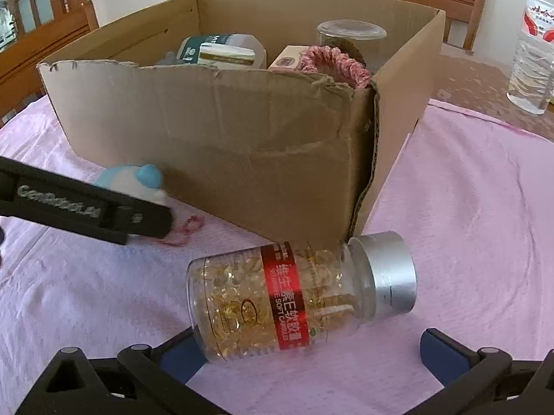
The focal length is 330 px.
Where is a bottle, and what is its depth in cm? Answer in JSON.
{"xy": [270, 298], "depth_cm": 11.7}
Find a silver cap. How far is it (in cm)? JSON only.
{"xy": [387, 252], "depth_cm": 12.5}
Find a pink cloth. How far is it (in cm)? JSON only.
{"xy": [479, 197], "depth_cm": 20.9}
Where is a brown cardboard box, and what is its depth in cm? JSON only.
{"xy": [285, 156], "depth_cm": 12.2}
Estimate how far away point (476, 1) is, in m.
0.662
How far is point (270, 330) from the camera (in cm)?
11.7
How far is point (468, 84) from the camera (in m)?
0.346
